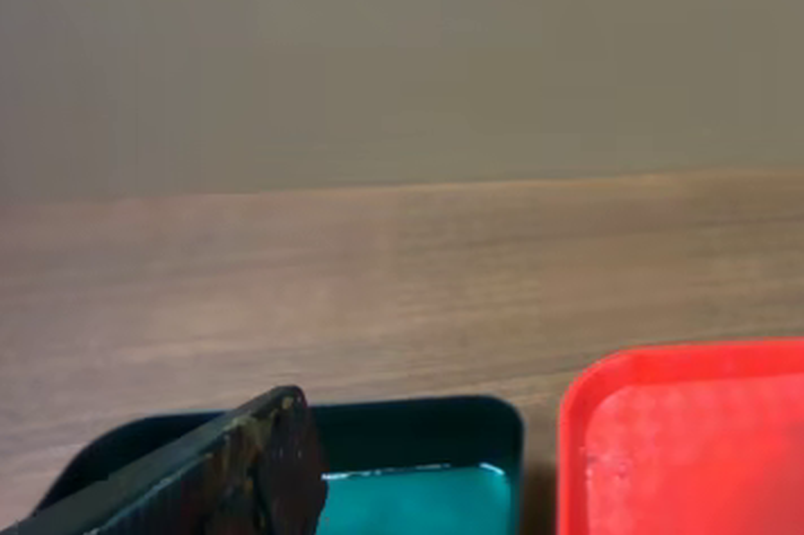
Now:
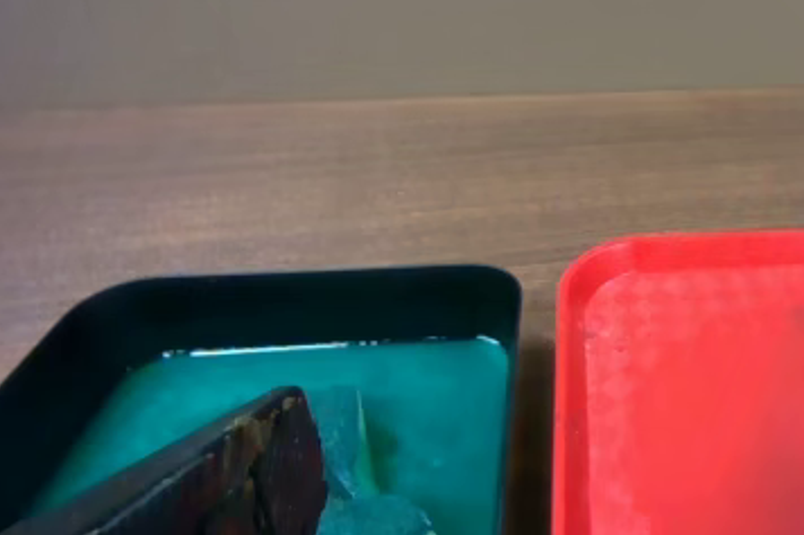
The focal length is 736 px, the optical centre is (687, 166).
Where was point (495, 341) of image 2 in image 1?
[498, 471]
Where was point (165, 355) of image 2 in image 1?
hidden
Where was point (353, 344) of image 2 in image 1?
[356, 475]
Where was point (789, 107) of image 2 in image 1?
[786, 190]
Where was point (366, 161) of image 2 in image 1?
[368, 258]
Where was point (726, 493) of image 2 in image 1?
out of view
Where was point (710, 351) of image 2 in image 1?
[710, 476]
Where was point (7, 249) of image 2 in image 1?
[10, 365]
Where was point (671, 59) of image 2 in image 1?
[670, 143]
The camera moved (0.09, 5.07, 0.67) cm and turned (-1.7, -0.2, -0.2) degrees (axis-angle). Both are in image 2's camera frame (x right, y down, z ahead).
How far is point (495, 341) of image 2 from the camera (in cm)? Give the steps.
In image 1: (498, 471)
Lens distortion: small
Corrected for the turn = (498, 471) rotated by (1.7, 0.2, 0.2) degrees = (502, 445)
Disparity in y = 445 − 341 = 104 px
Pixels from centre = 445 − 166 = 279 px
Depth = (focal length × move down − pixels from centre × move ahead) ÷ disparity = (736 × 5.07 − 279 × 0.67) ÷ 104 = (3731.52 − 186.93) ÷ 104 = 3544.59 ÷ 104 = 34.1 cm
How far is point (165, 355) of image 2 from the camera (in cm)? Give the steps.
In image 1: hidden, so can't triangulate
Depth ≈ 32.8 cm
